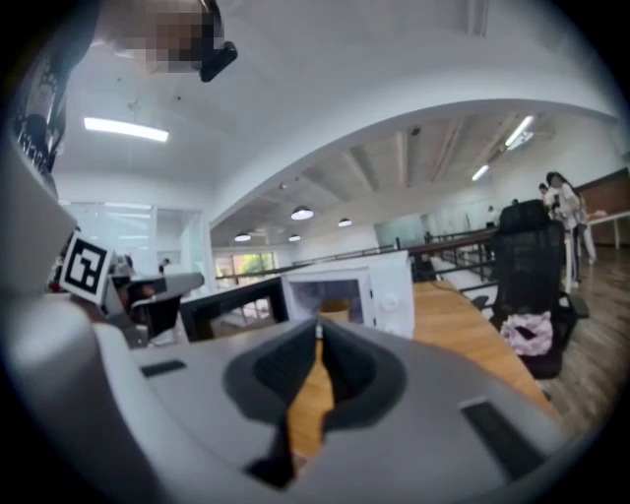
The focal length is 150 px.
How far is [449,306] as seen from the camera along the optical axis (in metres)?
0.463

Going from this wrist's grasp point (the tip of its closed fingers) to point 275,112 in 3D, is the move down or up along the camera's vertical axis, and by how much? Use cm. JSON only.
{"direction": "up", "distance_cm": 209.3}

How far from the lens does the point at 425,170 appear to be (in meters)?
4.271

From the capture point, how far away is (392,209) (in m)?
5.681

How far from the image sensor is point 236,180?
7.201 feet

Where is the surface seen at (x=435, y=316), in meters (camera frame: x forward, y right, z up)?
(0.437, 0.430, -0.259)

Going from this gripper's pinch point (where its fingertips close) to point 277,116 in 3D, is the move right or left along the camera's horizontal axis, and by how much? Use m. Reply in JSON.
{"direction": "left", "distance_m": 0.624}

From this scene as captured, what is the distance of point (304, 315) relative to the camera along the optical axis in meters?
0.572

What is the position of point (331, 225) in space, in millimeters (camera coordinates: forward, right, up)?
(6699, 523, 956)

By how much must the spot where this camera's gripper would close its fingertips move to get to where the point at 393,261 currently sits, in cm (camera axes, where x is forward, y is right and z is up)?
(24.6, 19.3, 1.6)

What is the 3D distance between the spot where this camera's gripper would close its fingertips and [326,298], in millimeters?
641

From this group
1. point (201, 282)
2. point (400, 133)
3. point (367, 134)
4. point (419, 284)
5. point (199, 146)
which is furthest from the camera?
point (400, 133)

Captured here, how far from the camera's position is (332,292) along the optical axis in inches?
27.44

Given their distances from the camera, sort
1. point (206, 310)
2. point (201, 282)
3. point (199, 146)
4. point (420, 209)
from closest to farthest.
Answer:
point (201, 282) → point (206, 310) → point (199, 146) → point (420, 209)

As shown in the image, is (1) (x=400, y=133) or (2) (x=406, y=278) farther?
(1) (x=400, y=133)

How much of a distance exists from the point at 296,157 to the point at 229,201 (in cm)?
153.0

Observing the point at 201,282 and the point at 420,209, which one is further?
the point at 420,209

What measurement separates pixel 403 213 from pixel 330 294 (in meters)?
6.054

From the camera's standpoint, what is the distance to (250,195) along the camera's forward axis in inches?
80.83

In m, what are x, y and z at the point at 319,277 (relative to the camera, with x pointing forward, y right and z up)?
(0.448, -0.001, -0.093)

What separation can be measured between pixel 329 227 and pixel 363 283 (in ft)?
21.107

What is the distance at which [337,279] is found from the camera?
41.6 centimetres

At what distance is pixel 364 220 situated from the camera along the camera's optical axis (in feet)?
20.281

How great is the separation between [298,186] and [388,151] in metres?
2.941

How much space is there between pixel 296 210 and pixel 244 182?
5.304 feet

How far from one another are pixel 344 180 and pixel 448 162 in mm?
3629

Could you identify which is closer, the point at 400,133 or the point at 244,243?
the point at 400,133
